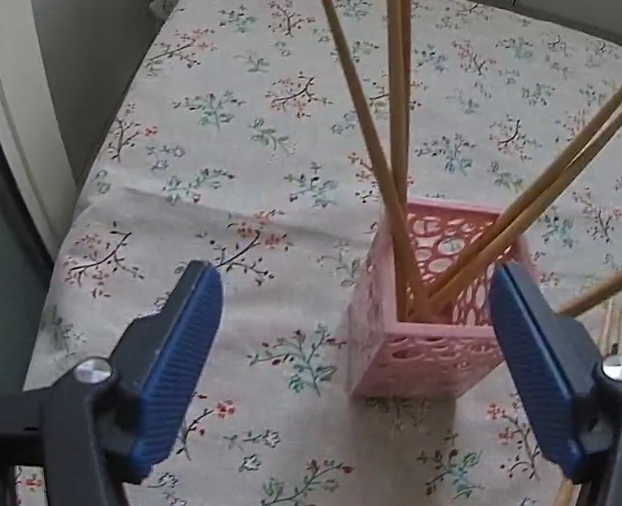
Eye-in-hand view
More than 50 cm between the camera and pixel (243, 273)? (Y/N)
N
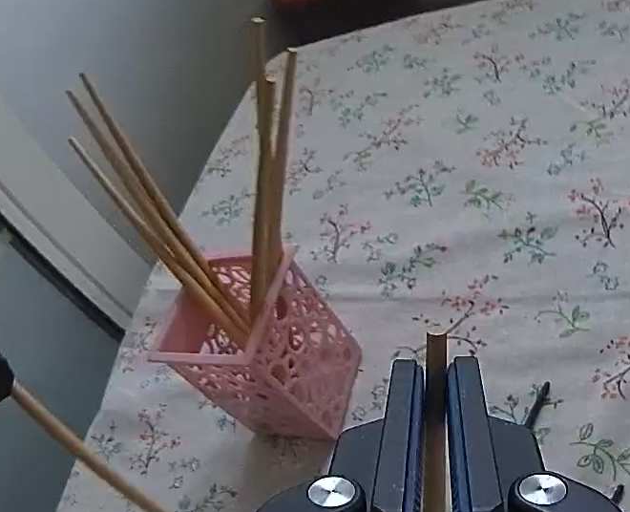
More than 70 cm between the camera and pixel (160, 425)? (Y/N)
N
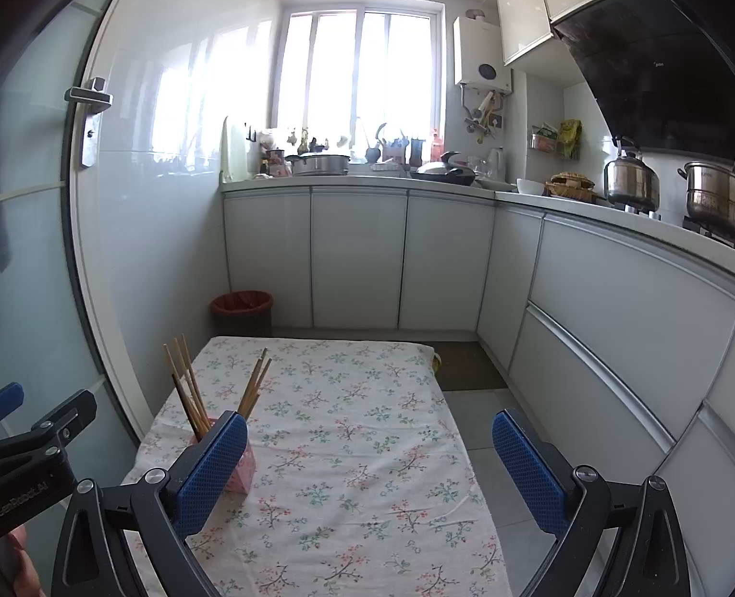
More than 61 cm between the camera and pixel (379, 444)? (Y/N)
N
